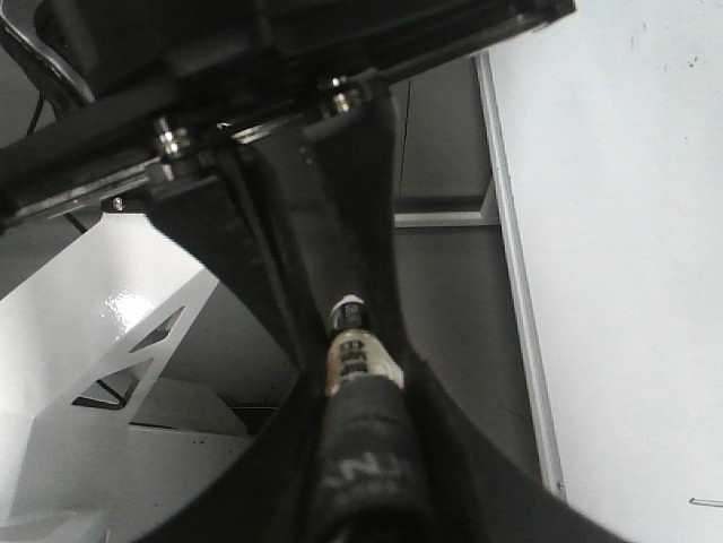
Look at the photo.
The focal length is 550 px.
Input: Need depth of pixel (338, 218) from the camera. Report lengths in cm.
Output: 14.1 centimetres
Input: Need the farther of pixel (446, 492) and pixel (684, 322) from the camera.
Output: Pixel (684, 322)
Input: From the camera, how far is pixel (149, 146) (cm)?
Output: 13.3 centimetres
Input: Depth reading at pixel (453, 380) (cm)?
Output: 109.6 centimetres
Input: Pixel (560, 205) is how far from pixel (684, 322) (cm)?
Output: 14.2 centimetres
